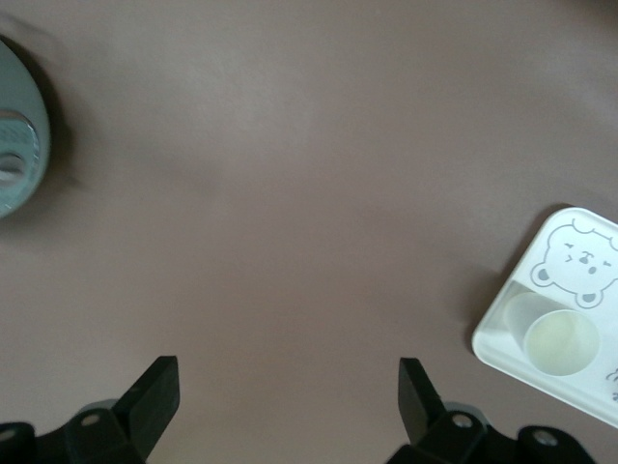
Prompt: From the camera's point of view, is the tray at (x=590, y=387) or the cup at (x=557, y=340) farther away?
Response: Farther: the tray

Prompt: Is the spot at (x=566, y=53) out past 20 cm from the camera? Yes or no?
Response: Yes.

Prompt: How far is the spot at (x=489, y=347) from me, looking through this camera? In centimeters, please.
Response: That's 47.0 cm.

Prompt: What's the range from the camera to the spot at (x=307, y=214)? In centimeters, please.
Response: Roughly 47.2 cm from the viewpoint.

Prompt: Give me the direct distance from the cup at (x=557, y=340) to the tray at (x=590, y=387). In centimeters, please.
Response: I'd say 15.1 cm.

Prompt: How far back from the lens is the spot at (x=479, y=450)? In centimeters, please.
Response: It's 9.5 cm away.

